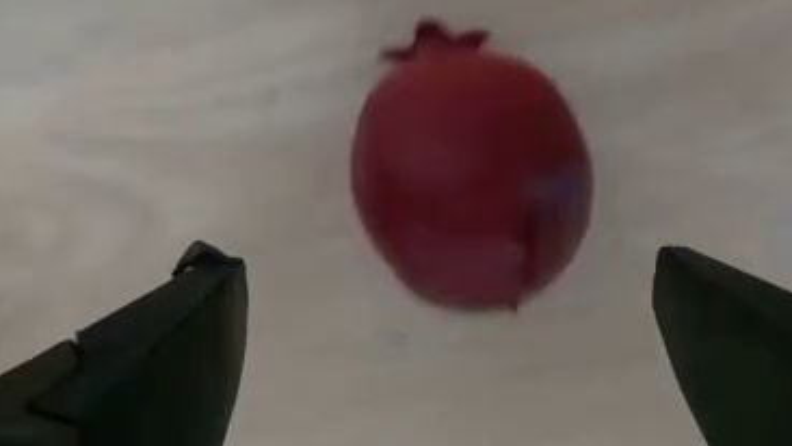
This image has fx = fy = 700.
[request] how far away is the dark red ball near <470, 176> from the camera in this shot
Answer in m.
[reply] 0.12 m
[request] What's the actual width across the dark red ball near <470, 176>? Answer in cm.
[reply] 5 cm
